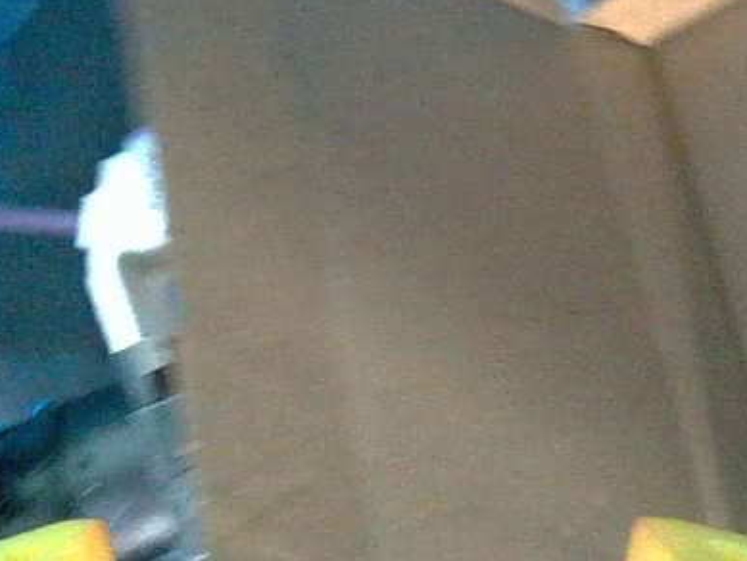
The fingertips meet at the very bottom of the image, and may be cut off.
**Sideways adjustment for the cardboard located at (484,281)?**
Right: 3.5 centimeters.

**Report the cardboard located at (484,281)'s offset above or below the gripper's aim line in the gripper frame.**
Down: 2.5 centimeters.

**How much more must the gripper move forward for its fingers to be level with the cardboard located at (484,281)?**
12.8 centimeters.

